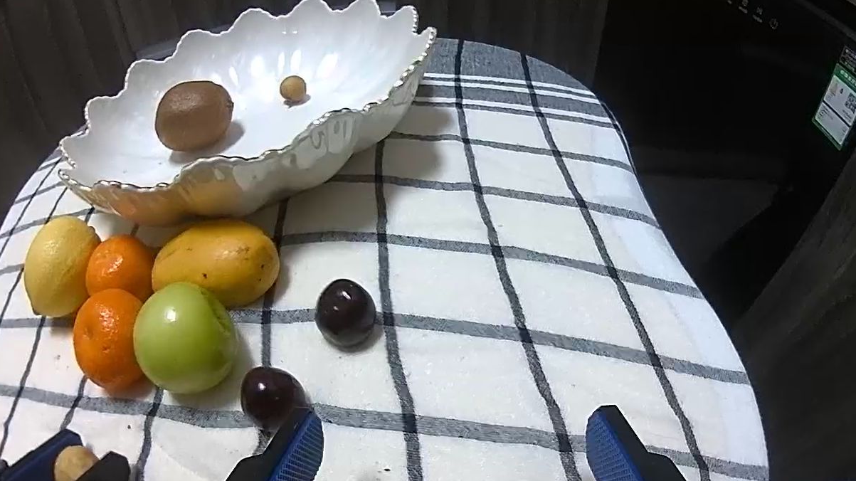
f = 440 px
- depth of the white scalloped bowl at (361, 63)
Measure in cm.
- Around 32.3 cm
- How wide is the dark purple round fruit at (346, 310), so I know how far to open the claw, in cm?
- Around 2.8 cm
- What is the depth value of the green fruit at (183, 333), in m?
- Around 0.148 m
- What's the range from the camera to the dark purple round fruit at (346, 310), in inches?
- Around 7.1 in
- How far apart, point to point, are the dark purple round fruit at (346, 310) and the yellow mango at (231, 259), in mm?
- Around 63 mm
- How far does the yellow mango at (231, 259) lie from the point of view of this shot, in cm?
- Around 18.6 cm
